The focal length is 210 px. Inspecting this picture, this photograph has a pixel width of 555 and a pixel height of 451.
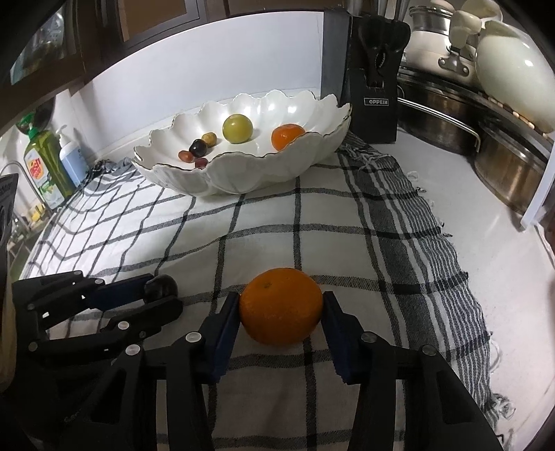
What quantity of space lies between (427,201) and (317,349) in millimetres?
179

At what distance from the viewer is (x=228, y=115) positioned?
1.086 feet

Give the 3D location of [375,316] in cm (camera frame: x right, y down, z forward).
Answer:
(6.1, 5.0, 12.2)

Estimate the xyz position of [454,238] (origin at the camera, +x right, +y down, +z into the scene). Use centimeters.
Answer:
(16.3, 0.0, 15.2)

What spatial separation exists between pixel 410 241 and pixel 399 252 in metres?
0.018

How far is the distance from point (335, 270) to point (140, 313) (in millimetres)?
132

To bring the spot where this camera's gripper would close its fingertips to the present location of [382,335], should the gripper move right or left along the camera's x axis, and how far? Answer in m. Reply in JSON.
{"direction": "right", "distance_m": 0.062}

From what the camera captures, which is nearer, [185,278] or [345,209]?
[185,278]

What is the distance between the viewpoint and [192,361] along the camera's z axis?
0.065m

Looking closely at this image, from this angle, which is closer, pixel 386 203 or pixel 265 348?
pixel 265 348

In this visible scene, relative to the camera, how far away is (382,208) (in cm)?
18.5

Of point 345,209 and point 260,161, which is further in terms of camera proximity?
point 345,209

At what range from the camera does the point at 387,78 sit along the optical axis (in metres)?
0.211

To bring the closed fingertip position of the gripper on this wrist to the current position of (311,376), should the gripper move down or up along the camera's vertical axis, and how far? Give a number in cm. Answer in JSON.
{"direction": "down", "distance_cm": 4.2}

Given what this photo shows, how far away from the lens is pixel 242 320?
10.5 cm

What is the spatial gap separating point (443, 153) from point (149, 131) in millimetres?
588

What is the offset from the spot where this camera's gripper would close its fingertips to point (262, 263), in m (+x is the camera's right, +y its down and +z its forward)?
(-0.015, -0.018, 0.032)

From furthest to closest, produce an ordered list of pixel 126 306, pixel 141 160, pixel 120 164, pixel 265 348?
pixel 120 164 > pixel 141 160 > pixel 126 306 > pixel 265 348

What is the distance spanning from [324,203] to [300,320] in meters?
0.130

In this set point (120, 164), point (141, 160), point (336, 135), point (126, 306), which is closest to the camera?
point (126, 306)

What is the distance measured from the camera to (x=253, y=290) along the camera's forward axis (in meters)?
0.109

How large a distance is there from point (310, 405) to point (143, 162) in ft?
0.918

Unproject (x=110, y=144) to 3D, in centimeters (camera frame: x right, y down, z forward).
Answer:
(-42.1, -23.3, 36.5)

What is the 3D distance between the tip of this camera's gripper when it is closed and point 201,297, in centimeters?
6.2

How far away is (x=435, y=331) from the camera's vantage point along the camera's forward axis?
105 millimetres

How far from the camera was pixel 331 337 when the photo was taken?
0.090m

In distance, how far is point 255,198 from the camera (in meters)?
0.215
